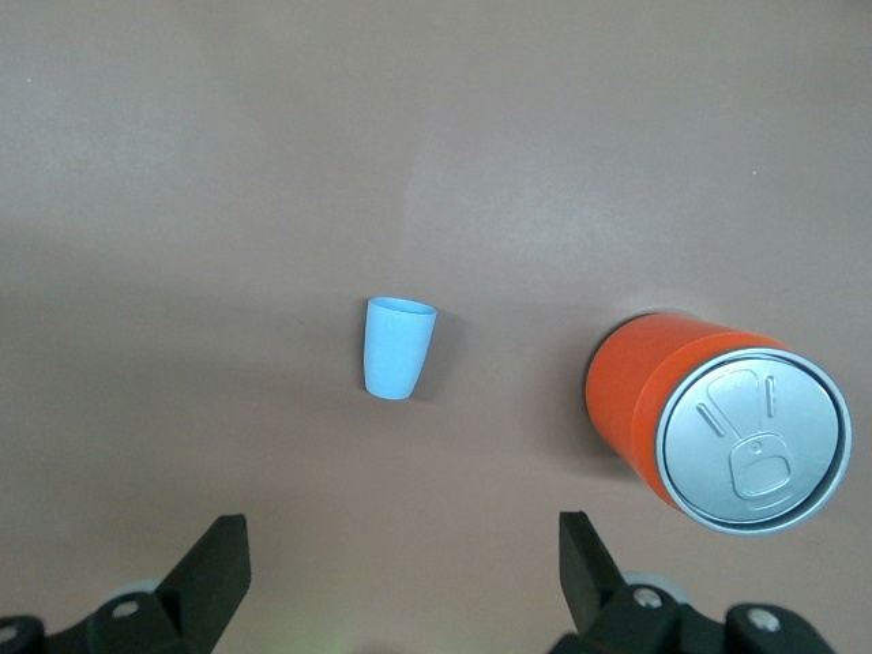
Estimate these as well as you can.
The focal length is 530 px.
<question>If a divider were set up midway between the orange can seen at [728, 421] and the cup seen at [401, 323], which compartment would the cup seen at [401, 323] end up in, from the camera's view: right or left?
(A) left (B) right</question>
<answer>A</answer>
<question>Relative to the orange can seen at [728, 421], is a rightward gripper move in the camera view a move toward or away from it?
(A) away from (B) toward</question>
<answer>B</answer>
